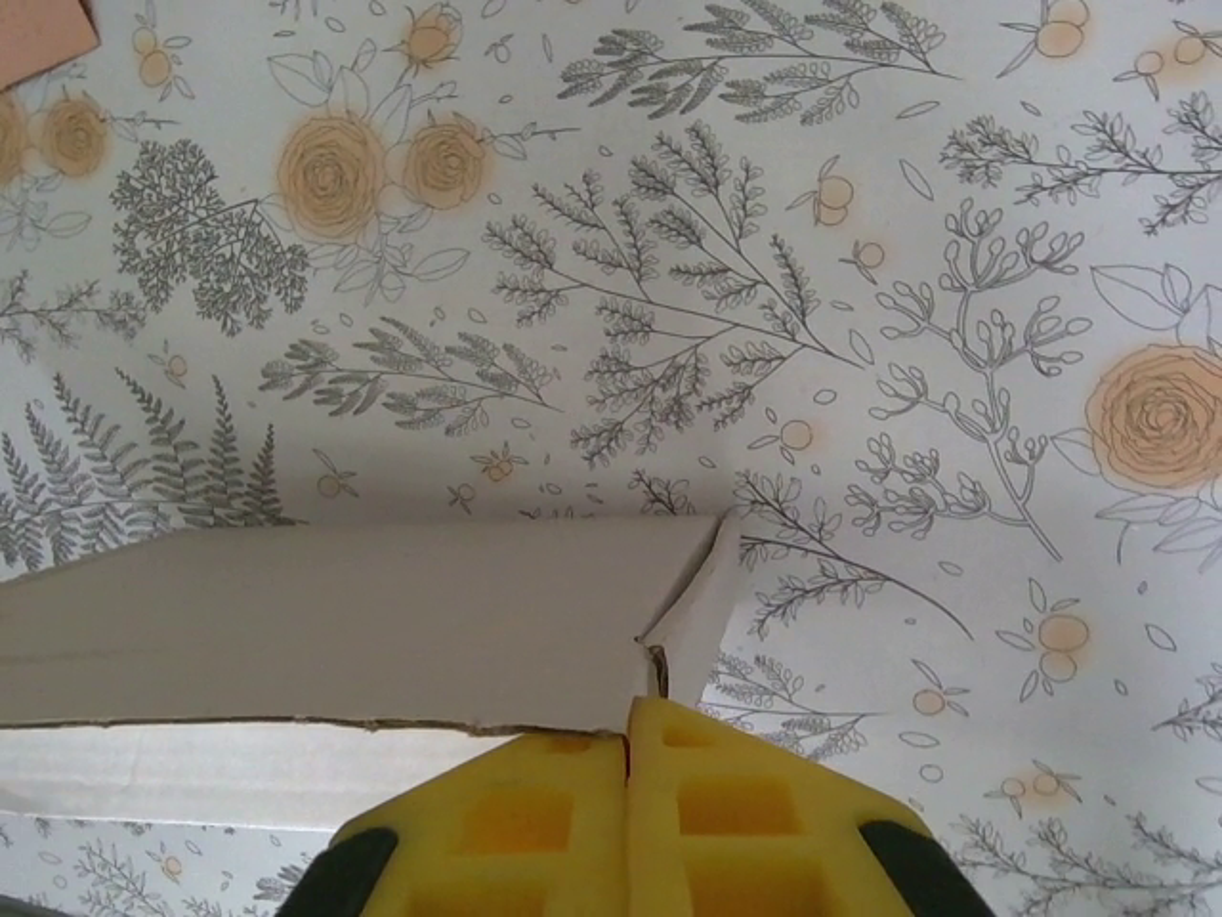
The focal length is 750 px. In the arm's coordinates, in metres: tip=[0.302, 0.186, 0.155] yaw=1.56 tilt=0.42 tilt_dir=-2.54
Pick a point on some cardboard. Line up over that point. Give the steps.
Cardboard: pixel (44, 33)
Where the gripper would land: (703, 592)
Offset right in the image ≈ -0.238 m
Offset up in the image ≈ 0.170 m
Image right, in the arm's axes = (cos(yaw), sin(yaw)) = (cos(1.56), sin(1.56)) = (0.011, 1.000)
Image up, in the arm's axes = (-sin(yaw), cos(yaw)) = (-1.000, 0.011)
Move = offset right · image right + offset up · image up = -0.238 · (0.011, 1.000) + 0.170 · (-1.000, 0.011) = (-0.173, -0.236) m
Goal = tip + move = (0.302, 0.186) + (-0.173, -0.236) = (0.129, -0.050) m
Distance to move = √((-0.173)² + (-0.236)²) = 0.293 m
Already lined up (within 0.02 m)? 0.293 ≥ 0.02, so no
